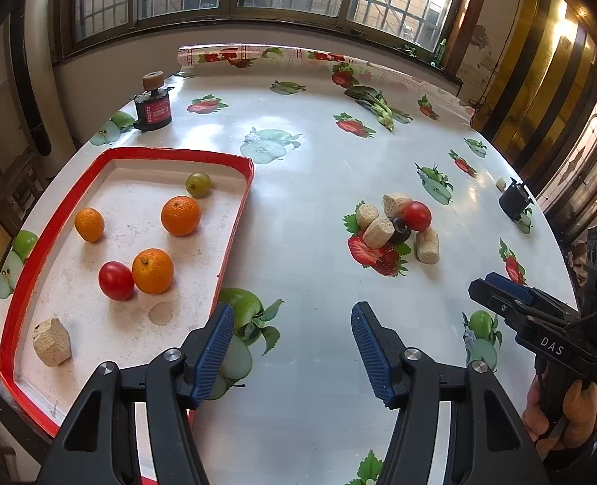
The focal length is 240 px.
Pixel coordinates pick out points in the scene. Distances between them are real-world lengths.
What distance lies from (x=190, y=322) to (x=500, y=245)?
43.5cm

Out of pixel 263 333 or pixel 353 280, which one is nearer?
pixel 263 333

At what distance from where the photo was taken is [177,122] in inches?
12.74

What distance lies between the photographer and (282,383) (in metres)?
0.15

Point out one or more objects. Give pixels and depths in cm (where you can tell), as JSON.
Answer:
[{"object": "plastered wall", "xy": [119, 79], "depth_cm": 98.5}, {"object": "warm lamp glows", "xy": [566, 25]}]

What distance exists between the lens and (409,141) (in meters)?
0.41

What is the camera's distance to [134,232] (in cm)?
19.6

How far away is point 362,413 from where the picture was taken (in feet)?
0.48

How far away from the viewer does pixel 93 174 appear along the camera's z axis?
8.18 inches

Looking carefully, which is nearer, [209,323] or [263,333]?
[209,323]

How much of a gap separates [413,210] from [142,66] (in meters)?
1.67

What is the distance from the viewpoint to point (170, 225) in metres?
0.19

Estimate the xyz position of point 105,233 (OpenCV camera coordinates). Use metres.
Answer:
(-0.195, -0.010, 0.189)

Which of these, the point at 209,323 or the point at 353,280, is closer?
the point at 209,323

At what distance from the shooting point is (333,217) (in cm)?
25.4

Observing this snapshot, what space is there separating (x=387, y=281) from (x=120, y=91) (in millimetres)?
1859

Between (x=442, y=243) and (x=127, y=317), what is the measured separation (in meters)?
0.34

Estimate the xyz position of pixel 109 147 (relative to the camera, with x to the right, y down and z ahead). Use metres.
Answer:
(-0.285, -0.145, 0.264)
